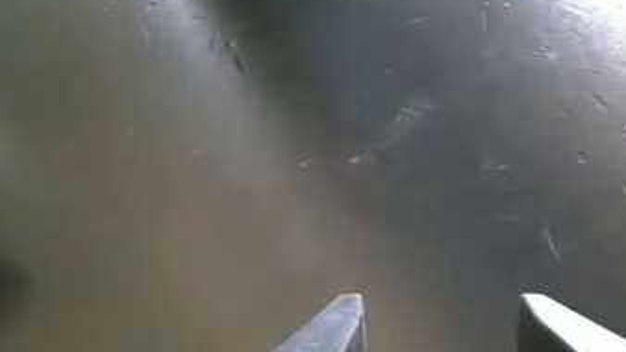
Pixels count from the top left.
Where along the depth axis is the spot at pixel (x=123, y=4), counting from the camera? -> 27.4 cm
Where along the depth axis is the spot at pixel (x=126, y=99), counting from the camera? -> 23.4 cm
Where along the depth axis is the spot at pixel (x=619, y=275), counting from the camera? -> 13.7 cm
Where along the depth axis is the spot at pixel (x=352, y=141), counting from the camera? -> 18.9 cm
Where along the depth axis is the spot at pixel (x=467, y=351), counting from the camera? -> 13.8 cm
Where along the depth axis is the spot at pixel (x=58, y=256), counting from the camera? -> 19.7 cm
